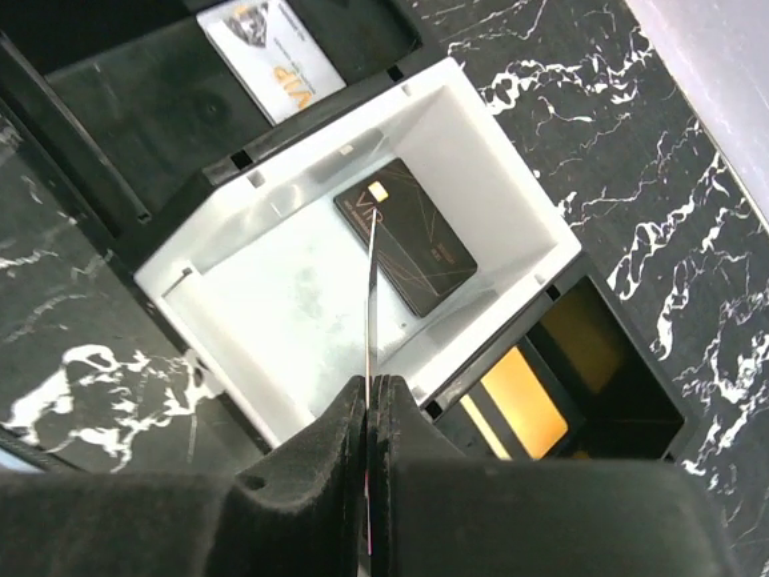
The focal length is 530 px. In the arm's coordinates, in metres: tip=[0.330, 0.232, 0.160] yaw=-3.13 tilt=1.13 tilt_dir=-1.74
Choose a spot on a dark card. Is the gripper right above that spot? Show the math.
Dark card: at (421, 256)
Where the gripper would land: (280, 410)
Gap right in the image ≈ 0.078 m
Gap up in the image ≈ 0.093 m
Image right, in the arm's axes = (cos(yaw), sin(yaw)) = (cos(-3.13), sin(-3.13)) = (-1.000, -0.012)
Image up, in the arm's axes = (-sin(yaw), cos(yaw)) = (0.012, -1.000)
Move = gap right · image right + gap up · image up = 0.078 · (-1.000, -0.012) + 0.093 · (0.012, -1.000) = (-0.077, -0.094) m
Target = tip + move = (0.330, 0.232) + (-0.077, -0.094) = (0.253, 0.138) m
Distance to move = √((-0.077)² + (-0.094)²) = 0.122 m
Lined up (within 0.02 m)? 0.122 ≥ 0.02, so no
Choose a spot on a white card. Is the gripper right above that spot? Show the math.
White card: at (268, 47)
Where the gripper would land: (280, 410)
Gap right in the image ≈ -0.020 m
Gap up in the image ≈ 0.205 m
Image right, in the arm's axes = (cos(yaw), sin(yaw)) = (cos(-3.13), sin(-3.13)) = (-1.000, -0.012)
Image up, in the arm's axes = (-sin(yaw), cos(yaw)) = (0.012, -1.000)
Move = gap right · image right + gap up · image up = -0.020 · (-1.000, -0.012) + 0.205 · (0.012, -1.000) = (0.022, -0.205) m
Target = tip + move = (0.330, 0.232) + (0.022, -0.205) = (0.352, 0.027) m
Distance to move = √(0.022² + (-0.205)²) = 0.206 m
Lined up (within 0.02 m)? 0.206 ≥ 0.02, so no
